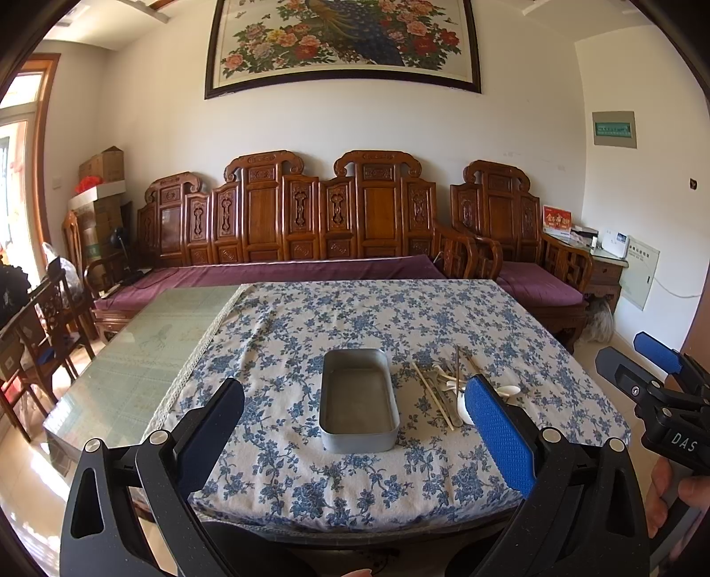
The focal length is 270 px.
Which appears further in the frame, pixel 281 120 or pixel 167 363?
pixel 281 120

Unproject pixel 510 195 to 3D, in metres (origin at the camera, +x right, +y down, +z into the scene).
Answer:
(1.041, -0.710, 1.503)

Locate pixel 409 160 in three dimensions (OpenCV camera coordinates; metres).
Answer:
(0.327, -0.844, 1.456)

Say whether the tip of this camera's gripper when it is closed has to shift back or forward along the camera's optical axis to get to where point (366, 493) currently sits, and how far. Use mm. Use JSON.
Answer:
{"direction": "forward", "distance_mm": 186}

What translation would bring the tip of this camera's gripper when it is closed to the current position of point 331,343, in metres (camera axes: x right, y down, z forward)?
(-0.056, 0.065, 0.519)

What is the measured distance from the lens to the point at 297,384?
1.716ft

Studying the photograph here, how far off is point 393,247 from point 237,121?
130.8 cm

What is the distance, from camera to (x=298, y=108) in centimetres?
134.4

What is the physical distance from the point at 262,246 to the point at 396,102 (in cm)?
122.6

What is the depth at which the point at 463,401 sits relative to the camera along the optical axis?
44.1cm

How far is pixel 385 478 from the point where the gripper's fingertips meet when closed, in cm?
31.1

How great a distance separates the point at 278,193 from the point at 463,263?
1.117 metres

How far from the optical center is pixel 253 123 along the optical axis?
4.475ft

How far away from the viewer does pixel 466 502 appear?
0.288 m

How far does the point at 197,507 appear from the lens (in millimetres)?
276

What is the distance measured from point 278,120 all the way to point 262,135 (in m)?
0.134

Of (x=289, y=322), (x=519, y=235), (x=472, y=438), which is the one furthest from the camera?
(x=519, y=235)

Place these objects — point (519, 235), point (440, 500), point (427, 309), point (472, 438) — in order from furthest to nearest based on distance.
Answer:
point (519, 235) > point (427, 309) > point (472, 438) > point (440, 500)

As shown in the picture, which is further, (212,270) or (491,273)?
(212,270)

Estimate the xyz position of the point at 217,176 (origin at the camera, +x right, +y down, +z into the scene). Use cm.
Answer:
(-90.1, -82.1, 149.1)

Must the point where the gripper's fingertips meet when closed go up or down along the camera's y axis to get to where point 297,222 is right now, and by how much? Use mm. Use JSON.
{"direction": "up", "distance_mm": 512}

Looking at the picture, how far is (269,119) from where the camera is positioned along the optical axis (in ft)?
4.462

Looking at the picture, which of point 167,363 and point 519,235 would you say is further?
point 519,235

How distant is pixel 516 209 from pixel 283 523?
6.408ft

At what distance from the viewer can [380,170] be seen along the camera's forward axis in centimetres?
148.6

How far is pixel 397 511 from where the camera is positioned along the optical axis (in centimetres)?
28.7

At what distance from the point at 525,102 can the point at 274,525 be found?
2.406 metres
